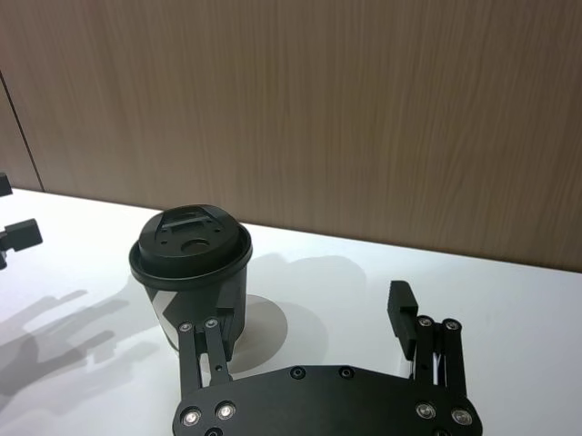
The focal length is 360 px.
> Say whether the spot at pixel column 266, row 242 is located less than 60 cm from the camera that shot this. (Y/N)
Y.
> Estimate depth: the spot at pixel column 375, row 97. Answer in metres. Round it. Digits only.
0.37
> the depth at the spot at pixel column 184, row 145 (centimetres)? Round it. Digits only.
48
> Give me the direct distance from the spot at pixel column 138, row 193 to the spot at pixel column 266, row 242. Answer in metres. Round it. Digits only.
0.23
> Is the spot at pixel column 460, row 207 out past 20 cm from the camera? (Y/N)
Y.
